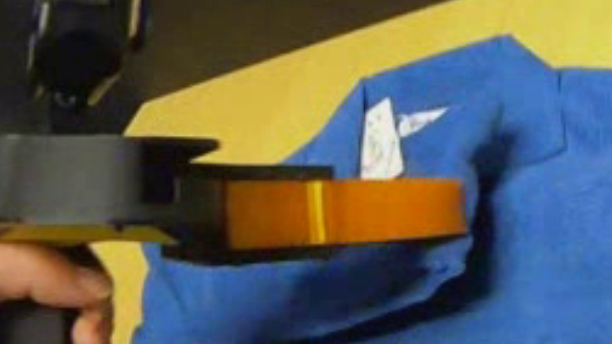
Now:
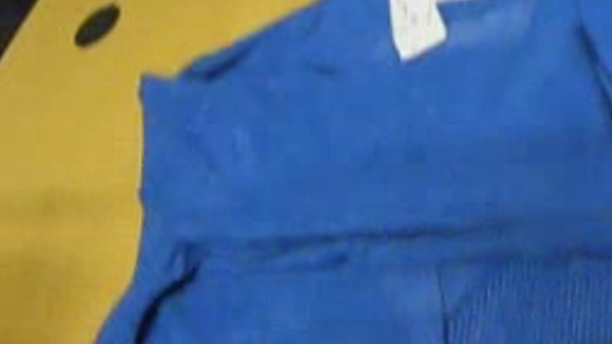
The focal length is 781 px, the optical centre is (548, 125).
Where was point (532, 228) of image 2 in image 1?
out of view
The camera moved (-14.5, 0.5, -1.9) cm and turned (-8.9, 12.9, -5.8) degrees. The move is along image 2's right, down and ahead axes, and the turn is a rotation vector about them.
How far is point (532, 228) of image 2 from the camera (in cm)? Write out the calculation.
Same point in image 1: out of view, so can't triangulate
Depth ≈ 37.0 cm
